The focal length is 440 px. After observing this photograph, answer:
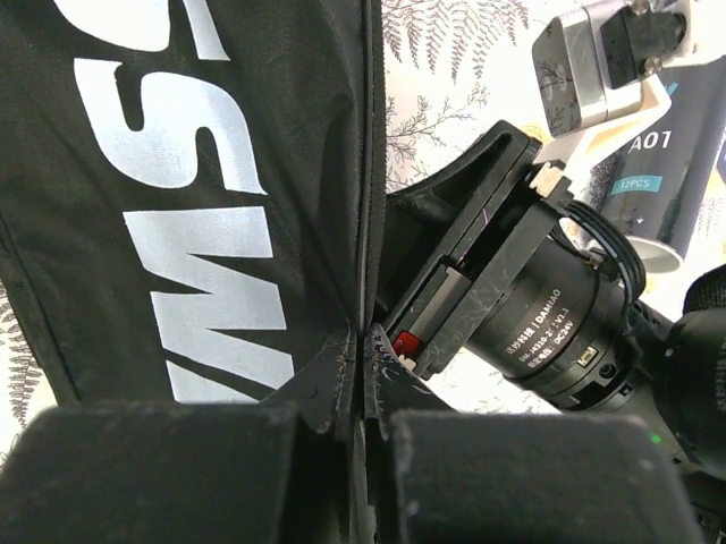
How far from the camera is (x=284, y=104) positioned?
0.565 ft

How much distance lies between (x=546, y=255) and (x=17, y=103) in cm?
19.8

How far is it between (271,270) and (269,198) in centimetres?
2.9

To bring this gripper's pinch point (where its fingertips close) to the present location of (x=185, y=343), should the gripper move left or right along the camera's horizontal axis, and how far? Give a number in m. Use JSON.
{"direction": "left", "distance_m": 0.075}

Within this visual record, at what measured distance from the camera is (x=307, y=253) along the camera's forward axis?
0.178 m

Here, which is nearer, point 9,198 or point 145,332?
point 9,198

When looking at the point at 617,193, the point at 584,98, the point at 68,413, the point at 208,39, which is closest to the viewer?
the point at 68,413

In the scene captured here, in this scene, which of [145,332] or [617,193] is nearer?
[145,332]

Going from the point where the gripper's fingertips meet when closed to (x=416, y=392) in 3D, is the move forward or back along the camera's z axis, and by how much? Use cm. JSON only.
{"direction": "back", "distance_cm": 6.2}

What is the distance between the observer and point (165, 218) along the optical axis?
0.180 m

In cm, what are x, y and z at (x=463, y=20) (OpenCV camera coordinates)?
(6.3, -16.3, 28.0)

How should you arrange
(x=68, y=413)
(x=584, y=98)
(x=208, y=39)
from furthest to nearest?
(x=208, y=39) > (x=584, y=98) > (x=68, y=413)

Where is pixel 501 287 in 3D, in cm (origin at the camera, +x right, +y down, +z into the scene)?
(4.6, 0.4, 14.8)

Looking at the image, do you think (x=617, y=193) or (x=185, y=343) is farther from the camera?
(x=617, y=193)

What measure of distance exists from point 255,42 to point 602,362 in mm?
177

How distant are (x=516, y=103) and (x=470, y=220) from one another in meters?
0.204

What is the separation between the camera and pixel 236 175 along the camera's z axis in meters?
0.181

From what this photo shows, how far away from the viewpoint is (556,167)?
0.473 feet

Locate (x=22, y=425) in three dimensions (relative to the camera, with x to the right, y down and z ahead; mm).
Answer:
(-138, 60, 176)

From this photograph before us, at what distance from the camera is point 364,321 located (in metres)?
0.135

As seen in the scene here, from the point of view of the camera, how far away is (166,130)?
0.575 ft

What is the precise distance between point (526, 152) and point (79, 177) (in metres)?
0.165

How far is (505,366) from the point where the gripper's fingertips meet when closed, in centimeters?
6.2

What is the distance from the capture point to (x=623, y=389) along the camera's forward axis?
0.527 feet

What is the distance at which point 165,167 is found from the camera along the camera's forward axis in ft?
0.581

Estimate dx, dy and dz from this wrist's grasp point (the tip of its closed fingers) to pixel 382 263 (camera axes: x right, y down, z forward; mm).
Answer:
(9, -24, 22)

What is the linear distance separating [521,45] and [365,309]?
0.268 meters
